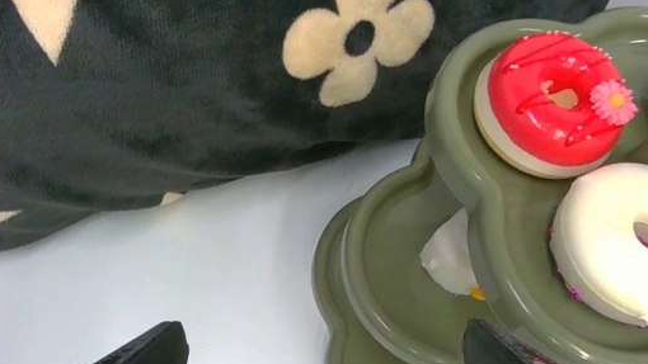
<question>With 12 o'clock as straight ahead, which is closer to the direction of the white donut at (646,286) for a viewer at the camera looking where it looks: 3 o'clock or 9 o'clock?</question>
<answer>3 o'clock</answer>
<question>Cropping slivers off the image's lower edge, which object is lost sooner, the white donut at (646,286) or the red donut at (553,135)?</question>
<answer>the white donut</answer>
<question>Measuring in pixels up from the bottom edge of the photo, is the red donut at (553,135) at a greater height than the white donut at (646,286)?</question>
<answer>yes</answer>
